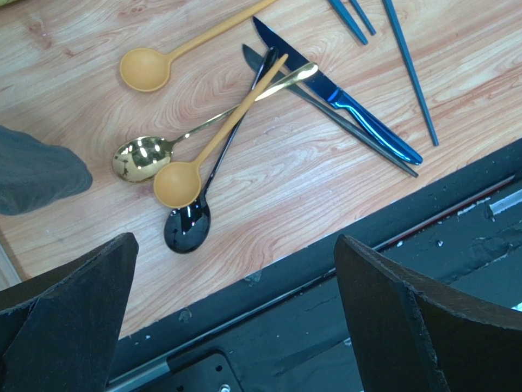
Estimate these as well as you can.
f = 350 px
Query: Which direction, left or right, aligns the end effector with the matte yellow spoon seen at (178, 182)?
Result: That's left.
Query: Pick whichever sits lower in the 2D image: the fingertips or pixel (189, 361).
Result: In the 2D image, pixel (189, 361) appears lower than the fingertips.
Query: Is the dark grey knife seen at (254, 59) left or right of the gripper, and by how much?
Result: Roughly 1.5 cm to the right.
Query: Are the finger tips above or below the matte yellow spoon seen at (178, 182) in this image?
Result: In the image, the finger tips are below the matte yellow spoon seen at (178, 182).
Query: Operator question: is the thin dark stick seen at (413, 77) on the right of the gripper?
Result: yes
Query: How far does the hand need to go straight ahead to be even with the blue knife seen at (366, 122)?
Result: 19.8 cm along the approach axis.
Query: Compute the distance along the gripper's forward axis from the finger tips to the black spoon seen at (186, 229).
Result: Estimated 9.3 cm.
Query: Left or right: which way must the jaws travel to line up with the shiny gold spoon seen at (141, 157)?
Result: It's left for the shiny gold spoon seen at (141, 157).
